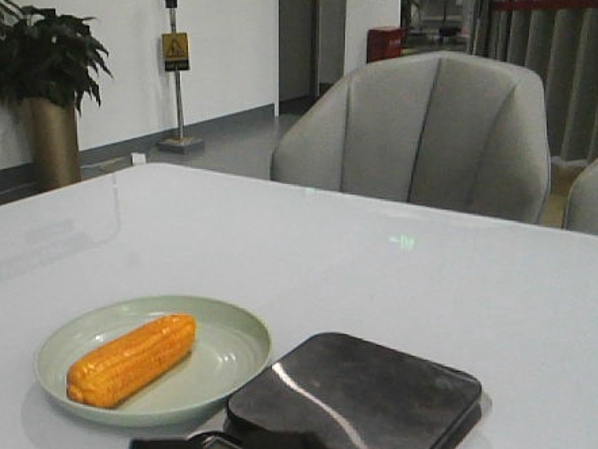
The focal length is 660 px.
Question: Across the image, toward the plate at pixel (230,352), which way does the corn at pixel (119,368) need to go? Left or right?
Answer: Right.

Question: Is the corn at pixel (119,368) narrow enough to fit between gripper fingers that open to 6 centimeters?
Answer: Yes.

